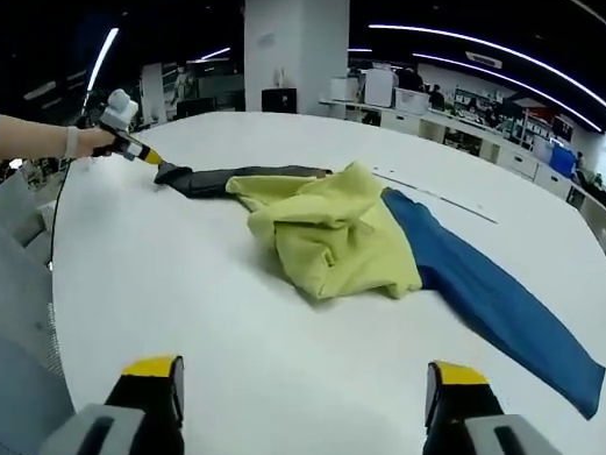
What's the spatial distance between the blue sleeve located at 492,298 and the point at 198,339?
11.3 inches.
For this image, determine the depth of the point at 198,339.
6.6 inches.
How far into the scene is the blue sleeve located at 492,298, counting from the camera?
7.7 inches.
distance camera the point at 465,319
7.1 inches.
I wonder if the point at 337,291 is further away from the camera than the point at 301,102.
No.
